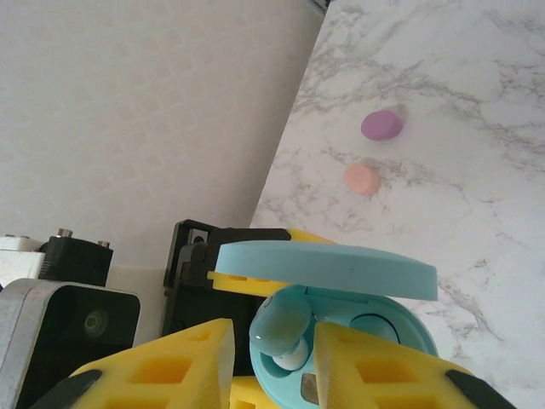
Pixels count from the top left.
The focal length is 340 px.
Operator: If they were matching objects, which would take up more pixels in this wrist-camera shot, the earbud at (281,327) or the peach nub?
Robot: the earbud
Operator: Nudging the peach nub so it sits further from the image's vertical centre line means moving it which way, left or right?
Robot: right
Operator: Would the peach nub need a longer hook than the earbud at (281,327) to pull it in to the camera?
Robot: yes
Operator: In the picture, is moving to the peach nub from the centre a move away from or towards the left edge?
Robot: away from
